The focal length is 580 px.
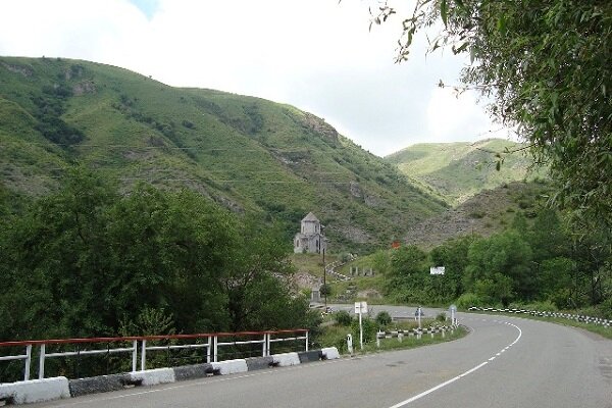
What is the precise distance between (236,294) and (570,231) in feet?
104

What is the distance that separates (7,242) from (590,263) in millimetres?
67094

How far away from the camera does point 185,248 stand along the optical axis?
32.9m

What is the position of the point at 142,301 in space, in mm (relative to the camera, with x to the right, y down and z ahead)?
(-8474, 5042, 29859)

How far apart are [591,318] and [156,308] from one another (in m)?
41.6

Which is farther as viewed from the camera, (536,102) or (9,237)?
(9,237)

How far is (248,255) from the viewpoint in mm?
39438

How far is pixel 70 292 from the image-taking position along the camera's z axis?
28.9 m

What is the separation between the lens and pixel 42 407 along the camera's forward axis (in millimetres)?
9422

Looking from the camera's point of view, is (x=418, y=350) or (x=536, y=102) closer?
(x=536, y=102)

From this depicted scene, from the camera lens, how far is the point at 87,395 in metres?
11.3

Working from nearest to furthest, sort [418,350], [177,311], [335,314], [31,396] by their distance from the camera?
[31,396]
[418,350]
[177,311]
[335,314]

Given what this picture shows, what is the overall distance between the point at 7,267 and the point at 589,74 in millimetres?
29565

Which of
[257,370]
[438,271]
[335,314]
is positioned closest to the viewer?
[257,370]

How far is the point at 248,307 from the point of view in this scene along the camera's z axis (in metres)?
38.1

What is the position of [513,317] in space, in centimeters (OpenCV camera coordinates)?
(2274, 1246, 6319)

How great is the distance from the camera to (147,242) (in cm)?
3111

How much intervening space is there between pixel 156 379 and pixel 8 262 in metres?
19.4

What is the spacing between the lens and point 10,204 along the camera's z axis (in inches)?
1542

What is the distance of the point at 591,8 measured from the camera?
17.8ft

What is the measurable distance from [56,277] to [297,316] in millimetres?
16645

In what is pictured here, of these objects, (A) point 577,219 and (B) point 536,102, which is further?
(A) point 577,219

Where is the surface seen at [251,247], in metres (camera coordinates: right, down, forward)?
(-3.79, 3.01, 40.09)
